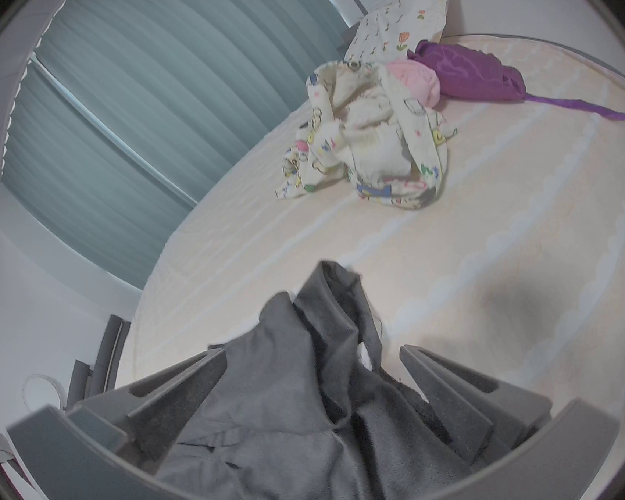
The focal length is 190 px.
I want to know how far the spot at (390, 164) is from the camera. (in millimeters) Just the number.
=> 164
distance from the spot at (389, 386) to the spot at (402, 406) (millimeters)? Just the number.
=> 16
Given 53 mm, is the spot at (389, 386) nearer the camera than that? True or false?
=> false
